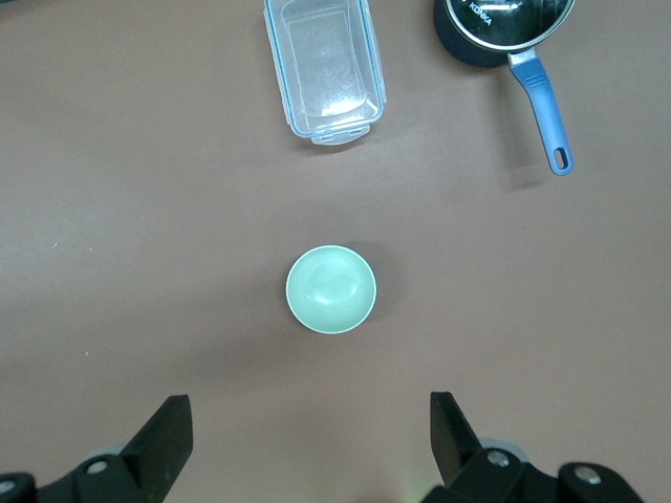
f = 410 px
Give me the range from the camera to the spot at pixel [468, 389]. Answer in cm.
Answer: 66.0 centimetres
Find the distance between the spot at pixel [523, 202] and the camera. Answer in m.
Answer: 0.625 metres
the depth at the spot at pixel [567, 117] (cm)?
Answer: 60.8 centimetres
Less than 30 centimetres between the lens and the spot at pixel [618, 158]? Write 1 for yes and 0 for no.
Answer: 0
